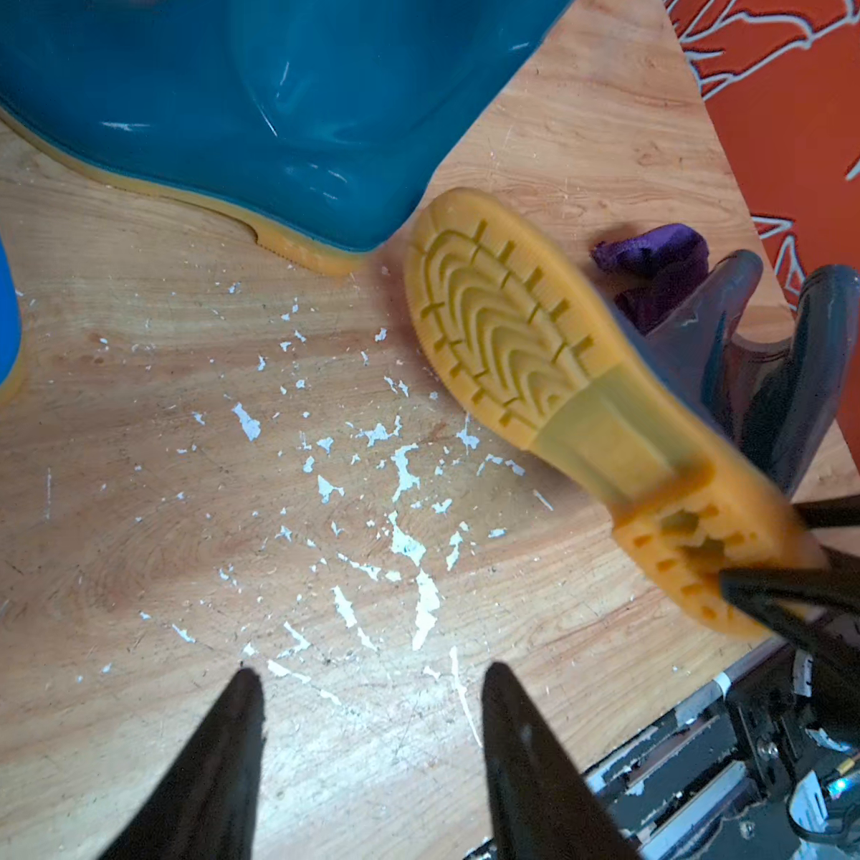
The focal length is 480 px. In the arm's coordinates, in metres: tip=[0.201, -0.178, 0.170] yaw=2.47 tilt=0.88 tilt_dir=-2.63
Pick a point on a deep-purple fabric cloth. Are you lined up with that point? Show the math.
Deep-purple fabric cloth: pixel (667, 255)
Where the gripper would land if it went straight down: (230, 633)
Offset right in the picture ~ 0.332 m
Offset up in the picture ~ 0.269 m
Picture right, in the arm's axes = (cos(yaw), sin(yaw)) = (cos(2.47), sin(2.47)) = (-0.783, 0.622)
Picture up, in the arm's axes = (-sin(yaw), cos(yaw)) = (-0.622, -0.783)
Move = offset right * picture right + offset up * picture up = 0.332 * (-0.783, 0.622) + 0.269 * (-0.622, -0.783) = (-0.427, -0.004) m
Goal = tip + move = (0.201, -0.178) + (-0.427, -0.004) = (-0.226, -0.182) m
Distance to move = sqrt((-0.427)**2 + (-0.004)**2) = 0.427 m
Lined up (within 0.02 m)? 0.427 >= 0.02, so no
